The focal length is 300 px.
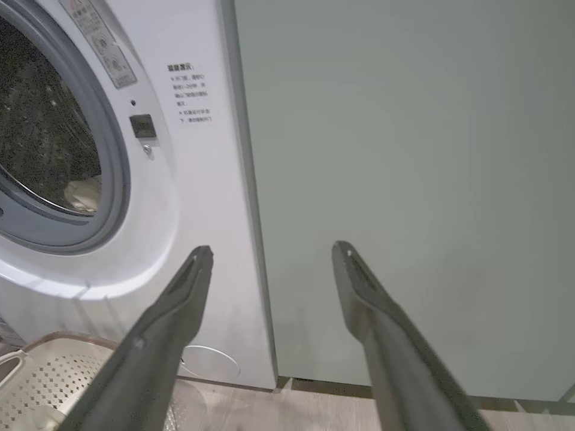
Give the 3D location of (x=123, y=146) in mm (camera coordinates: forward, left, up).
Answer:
(288, 167, 70)

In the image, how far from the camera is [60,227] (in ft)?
1.328

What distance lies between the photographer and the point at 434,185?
0.830 ft

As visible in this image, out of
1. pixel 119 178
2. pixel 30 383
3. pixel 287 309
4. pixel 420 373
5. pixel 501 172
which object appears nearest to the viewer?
pixel 420 373

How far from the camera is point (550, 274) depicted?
29.4 centimetres

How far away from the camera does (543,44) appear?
19.2 centimetres

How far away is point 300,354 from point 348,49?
1.228ft

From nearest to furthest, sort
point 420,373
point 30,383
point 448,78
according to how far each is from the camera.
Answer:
point 420,373 → point 448,78 → point 30,383

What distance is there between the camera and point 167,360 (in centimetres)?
6.6

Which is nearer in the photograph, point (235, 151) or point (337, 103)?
point (337, 103)

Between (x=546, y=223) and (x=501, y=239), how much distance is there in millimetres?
38

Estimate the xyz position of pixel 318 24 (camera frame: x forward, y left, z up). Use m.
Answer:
(0.197, -0.021, 0.130)

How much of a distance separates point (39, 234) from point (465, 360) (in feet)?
1.982

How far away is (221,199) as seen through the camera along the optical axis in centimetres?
28.3

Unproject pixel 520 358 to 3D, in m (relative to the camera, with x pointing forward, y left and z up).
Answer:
(0.369, -0.292, -0.179)

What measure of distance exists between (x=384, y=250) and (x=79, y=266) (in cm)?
41.2

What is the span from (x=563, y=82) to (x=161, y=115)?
0.313 meters

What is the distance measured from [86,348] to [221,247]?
0.348 metres

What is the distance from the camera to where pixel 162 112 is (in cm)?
24.0

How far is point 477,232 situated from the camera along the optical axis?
0.900 ft

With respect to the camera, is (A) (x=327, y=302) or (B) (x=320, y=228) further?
(A) (x=327, y=302)

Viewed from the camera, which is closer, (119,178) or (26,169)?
(119,178)

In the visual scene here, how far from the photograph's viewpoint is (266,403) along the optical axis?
1.638 feet
